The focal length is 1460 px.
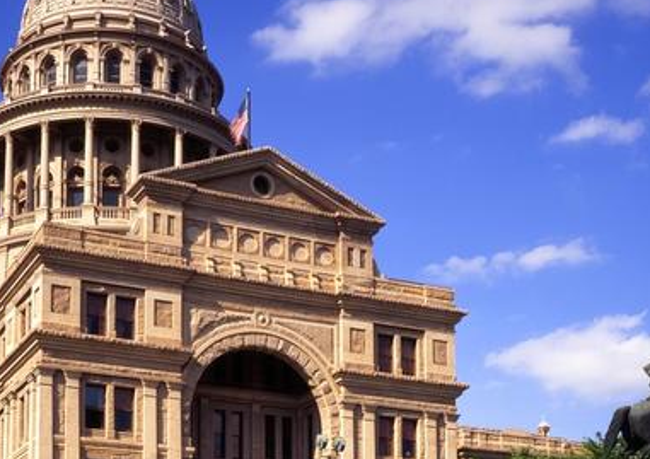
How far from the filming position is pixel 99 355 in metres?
73.2

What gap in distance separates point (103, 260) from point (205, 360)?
7.76 m

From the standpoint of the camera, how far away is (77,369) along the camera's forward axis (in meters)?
72.4

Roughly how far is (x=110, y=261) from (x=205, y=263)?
5965mm

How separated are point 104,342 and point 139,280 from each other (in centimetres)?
410

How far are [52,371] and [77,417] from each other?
260 cm

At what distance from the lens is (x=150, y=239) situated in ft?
252

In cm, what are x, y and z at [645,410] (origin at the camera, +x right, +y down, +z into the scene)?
(696, 393, 3198)

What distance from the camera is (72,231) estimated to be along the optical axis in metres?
74.5

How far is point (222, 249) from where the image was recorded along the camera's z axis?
7975 cm

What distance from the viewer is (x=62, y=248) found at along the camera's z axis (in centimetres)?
7335

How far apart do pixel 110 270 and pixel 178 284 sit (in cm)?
388

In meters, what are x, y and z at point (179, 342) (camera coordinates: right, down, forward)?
(-7.52, 5.84, 75.70)

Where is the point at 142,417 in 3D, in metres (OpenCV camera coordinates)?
(-9.25, 9.51, 73.96)

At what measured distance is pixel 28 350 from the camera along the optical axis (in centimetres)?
7362

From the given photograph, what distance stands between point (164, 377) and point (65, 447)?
6510mm

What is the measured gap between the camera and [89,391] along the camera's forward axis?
7308 centimetres

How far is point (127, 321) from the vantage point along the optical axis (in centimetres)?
7544
